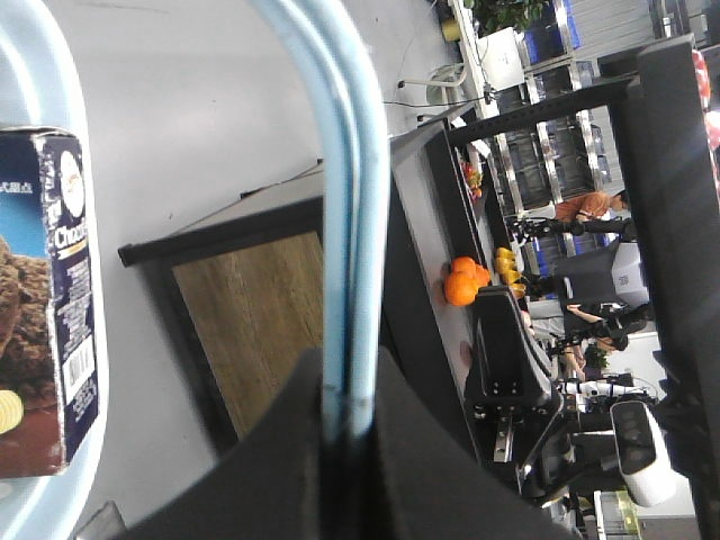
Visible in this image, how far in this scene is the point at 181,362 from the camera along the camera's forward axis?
121.1cm

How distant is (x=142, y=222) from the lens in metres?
1.242

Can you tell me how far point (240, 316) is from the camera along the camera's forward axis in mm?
1121

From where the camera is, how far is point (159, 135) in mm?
1385

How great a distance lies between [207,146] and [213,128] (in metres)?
0.082

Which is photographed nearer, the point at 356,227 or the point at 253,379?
the point at 356,227

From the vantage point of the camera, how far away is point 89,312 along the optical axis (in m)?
0.237

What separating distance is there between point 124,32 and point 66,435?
138.0 cm

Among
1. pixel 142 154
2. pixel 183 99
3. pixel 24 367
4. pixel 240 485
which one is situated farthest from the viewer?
pixel 183 99

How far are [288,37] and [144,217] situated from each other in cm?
124.9

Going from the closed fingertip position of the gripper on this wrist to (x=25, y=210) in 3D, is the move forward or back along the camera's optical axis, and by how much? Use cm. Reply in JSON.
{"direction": "forward", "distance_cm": 8.0}

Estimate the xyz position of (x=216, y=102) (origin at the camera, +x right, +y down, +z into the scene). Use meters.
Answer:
(-0.388, -0.428, 1.669)

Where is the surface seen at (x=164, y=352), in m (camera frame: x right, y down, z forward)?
(-0.384, 0.227, 1.183)

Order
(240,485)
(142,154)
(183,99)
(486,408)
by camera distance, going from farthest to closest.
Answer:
(183,99), (142,154), (486,408), (240,485)

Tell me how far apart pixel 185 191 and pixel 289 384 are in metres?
1.379

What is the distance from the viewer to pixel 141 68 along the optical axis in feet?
4.572

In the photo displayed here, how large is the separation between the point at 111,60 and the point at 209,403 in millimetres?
825

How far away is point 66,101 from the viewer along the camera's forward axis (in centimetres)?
23.4

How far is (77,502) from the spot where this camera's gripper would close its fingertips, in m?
0.169

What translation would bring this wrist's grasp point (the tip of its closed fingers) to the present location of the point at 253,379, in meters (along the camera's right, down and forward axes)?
(-0.193, 0.249, 1.037)

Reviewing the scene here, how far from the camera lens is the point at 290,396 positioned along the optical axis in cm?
9.3

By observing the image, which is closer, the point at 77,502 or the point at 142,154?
the point at 77,502

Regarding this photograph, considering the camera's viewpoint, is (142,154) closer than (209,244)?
No

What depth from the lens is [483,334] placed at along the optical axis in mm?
393

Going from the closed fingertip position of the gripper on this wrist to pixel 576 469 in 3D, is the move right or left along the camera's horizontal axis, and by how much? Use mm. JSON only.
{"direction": "right", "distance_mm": 159}

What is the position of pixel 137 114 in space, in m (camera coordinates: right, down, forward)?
(-0.496, -0.314, 1.332)

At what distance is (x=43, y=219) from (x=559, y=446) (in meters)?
0.358
